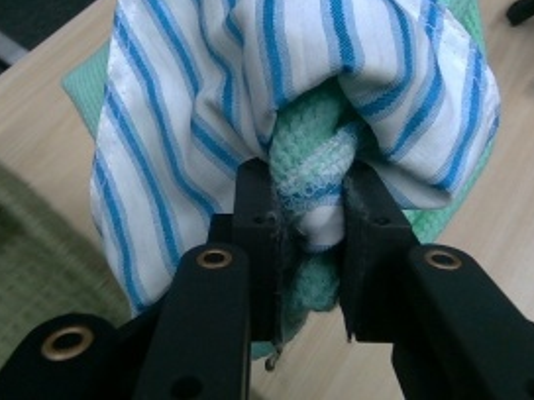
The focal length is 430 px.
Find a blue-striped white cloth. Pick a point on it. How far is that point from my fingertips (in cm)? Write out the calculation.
Where the fingertips would meet: at (303, 189), depth ≈ 11.2 cm
Blue-striped white cloth: at (269, 12), depth ≈ 8.3 cm
Forward = object depth − fingertip depth = 8.3 − 11.2 = -2.9 cm
Right of the fingertips ≈ -0.9 cm
Down from the fingertips ≈ -3.6 cm
Straight-line distance = √(forward² + right² + down²) = √((-2.9)² + (-0.9)² + (-3.6)²) = 4.7 cm
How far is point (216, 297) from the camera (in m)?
0.061
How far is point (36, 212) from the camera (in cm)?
24.5
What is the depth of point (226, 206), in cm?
11.1
